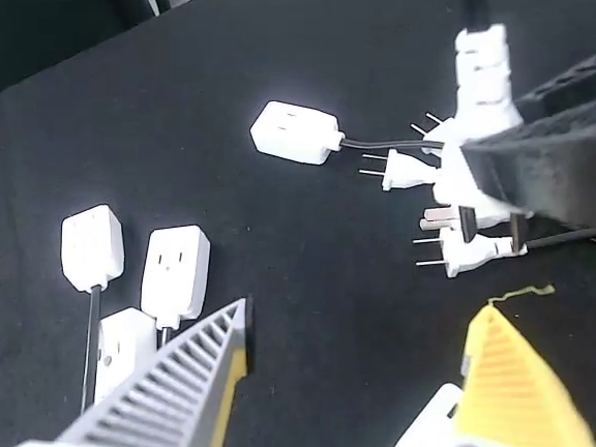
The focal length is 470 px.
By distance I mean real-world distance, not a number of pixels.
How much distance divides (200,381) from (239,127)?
241mm

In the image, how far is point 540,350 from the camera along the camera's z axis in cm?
21.2

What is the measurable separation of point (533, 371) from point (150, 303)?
0.619 feet

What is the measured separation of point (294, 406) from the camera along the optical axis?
21.5 centimetres

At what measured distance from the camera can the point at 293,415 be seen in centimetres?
21.3

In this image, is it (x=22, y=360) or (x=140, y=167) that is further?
(x=140, y=167)

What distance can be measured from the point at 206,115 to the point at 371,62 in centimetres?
11.9

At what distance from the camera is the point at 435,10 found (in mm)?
340

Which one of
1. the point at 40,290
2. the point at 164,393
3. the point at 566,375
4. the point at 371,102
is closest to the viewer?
the point at 164,393

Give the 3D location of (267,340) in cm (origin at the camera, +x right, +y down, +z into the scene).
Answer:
(-1.5, 5.8, 23.3)

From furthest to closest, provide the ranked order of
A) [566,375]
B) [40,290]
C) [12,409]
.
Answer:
[40,290] → [12,409] → [566,375]

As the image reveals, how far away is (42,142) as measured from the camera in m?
0.341

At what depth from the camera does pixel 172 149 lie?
315mm

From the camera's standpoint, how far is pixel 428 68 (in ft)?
1.023

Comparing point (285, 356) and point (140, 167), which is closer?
point (285, 356)

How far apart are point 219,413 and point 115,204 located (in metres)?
0.230

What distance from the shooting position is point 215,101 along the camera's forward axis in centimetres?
33.2

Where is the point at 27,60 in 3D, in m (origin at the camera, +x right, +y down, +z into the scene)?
(-0.365, -0.220, 0.624)

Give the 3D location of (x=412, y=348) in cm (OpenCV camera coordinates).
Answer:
(5.3, 5.8, 22.1)

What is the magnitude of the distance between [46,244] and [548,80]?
32.3 cm

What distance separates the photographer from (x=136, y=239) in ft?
0.921

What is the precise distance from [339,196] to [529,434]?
0.652 ft

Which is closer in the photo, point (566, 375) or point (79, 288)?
point (566, 375)
